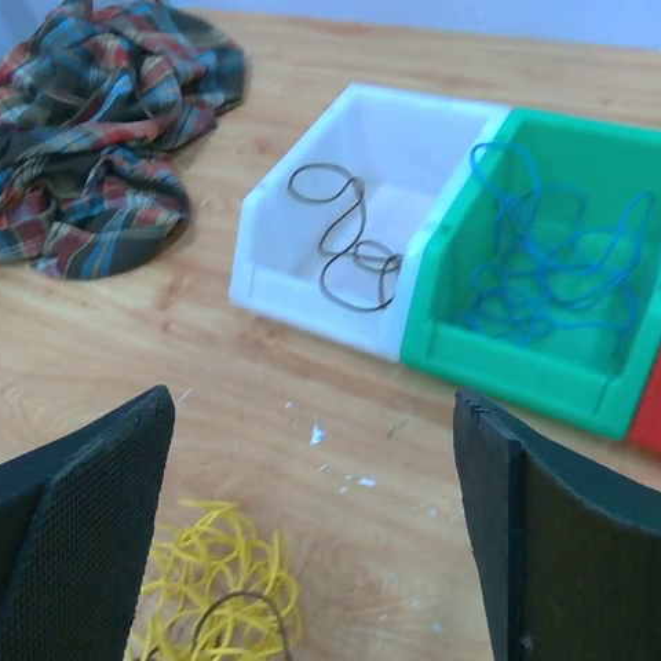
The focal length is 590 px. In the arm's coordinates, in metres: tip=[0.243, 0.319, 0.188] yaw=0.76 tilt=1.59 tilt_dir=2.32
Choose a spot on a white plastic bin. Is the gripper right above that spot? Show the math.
White plastic bin: pixel (397, 134)
Spot straight below the gripper: (380, 611)
Gap right in the picture ≈ 0.033 m
Gap up in the picture ≈ 0.306 m
Picture right, in the arm's axes = (cos(yaw), sin(yaw)) = (cos(0.76), sin(0.76)) = (0.725, 0.689)
Picture up, in the arm's axes = (-sin(yaw), cos(yaw)) = (-0.689, 0.725)
Move = gap right · picture right + gap up · picture up = 0.033 · (0.725, 0.689) + 0.306 · (-0.689, 0.725) = (-0.187, 0.245) m
Goal = tip + move = (0.243, 0.319) + (-0.187, 0.245) = (0.056, 0.564) m
Length of the move = √((-0.187)² + 0.245²) = 0.308 m
Lined up (within 0.02 m)? 0.308 ≥ 0.02, so no
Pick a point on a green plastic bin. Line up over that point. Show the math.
Green plastic bin: pixel (576, 375)
Spot straight below the gripper: (380, 611)
Gap right in the picture ≈ 0.106 m
Gap up in the picture ≈ 0.090 m
Picture right, in the arm's axes = (cos(yaw), sin(yaw)) = (cos(0.76), sin(0.76)) = (0.725, 0.689)
Picture up, in the arm's axes = (-sin(yaw), cos(yaw)) = (-0.689, 0.725)
Move = gap right · picture right + gap up · picture up = 0.106 · (0.725, 0.689) + 0.090 · (-0.689, 0.725) = (0.015, 0.138) m
Goal = tip + move = (0.243, 0.319) + (0.015, 0.138) = (0.258, 0.457) m
Length of the move = √(0.015² + 0.138²) = 0.139 m
Already lined up (within 0.02 m)? 0.139 ≥ 0.02, so no
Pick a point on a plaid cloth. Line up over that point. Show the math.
Plaid cloth: pixel (13, 168)
Spot straight below the gripper: (380, 611)
Gap right in the picture ≈ -0.268 m
Gap up in the picture ≈ 0.315 m
Picture right, in the arm's axes = (cos(yaw), sin(yaw)) = (cos(0.76), sin(0.76)) = (0.725, 0.689)
Picture up, in the arm's axes = (-sin(yaw), cos(yaw)) = (-0.689, 0.725)
Move = gap right · picture right + gap up · picture up = -0.268 · (0.725, 0.689) + 0.315 · (-0.689, 0.725) = (-0.411, 0.044) m
Goal = tip + move = (0.243, 0.319) + (-0.411, 0.044) = (-0.168, 0.363) m
Length of the move = √((-0.411)² + 0.044²) = 0.413 m
Already lined up (within 0.02 m)? 0.413 ≥ 0.02, so no
